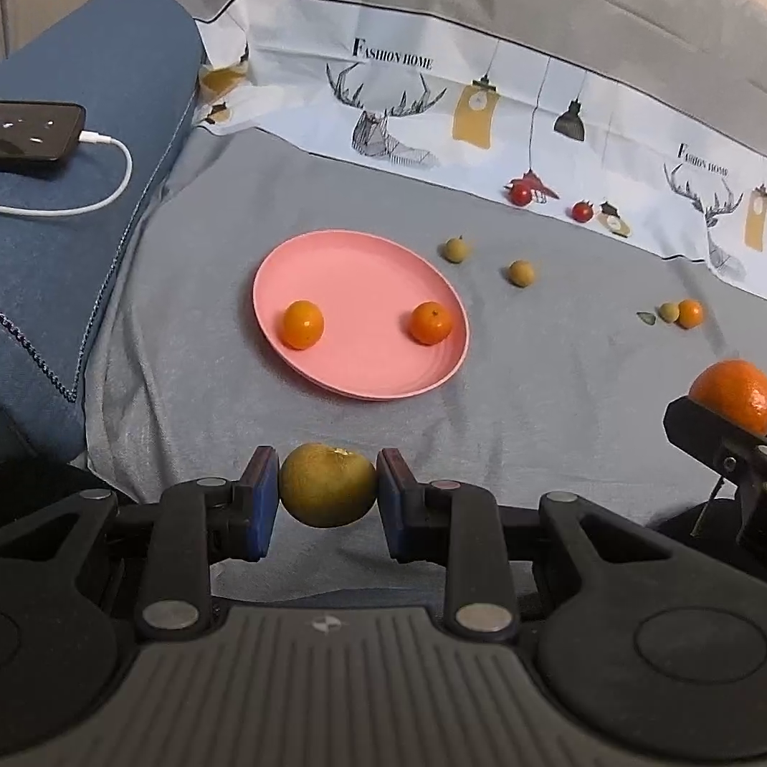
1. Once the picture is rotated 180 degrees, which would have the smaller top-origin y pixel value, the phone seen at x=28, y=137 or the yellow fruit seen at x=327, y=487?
the yellow fruit
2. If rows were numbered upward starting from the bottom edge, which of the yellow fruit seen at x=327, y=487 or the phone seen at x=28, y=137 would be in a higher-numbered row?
the phone
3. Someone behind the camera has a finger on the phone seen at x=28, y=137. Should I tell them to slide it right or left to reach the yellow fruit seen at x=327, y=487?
right
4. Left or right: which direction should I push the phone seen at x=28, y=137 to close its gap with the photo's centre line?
right
